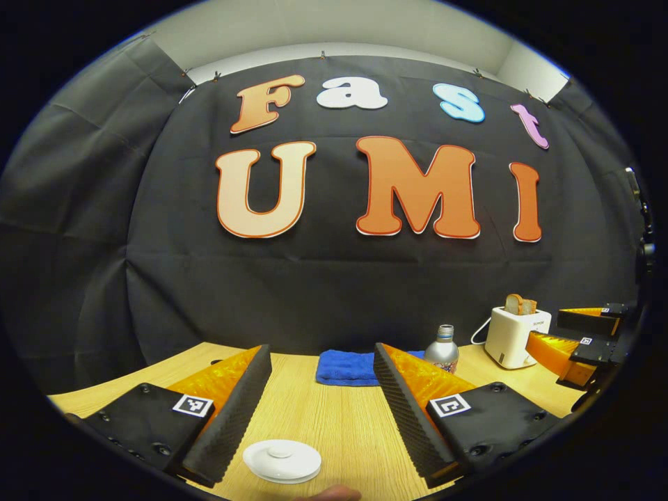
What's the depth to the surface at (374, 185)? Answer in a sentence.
In camera coordinates, the surface at (374, 185) has a depth of 22.6 inches.
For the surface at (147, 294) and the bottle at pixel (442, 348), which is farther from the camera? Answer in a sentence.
Measured from the camera, the farther of the surface at (147, 294) and the bottle at pixel (442, 348) is the surface at (147, 294).
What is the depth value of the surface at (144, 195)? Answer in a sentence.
The surface at (144, 195) has a depth from the camera of 21.5 inches.
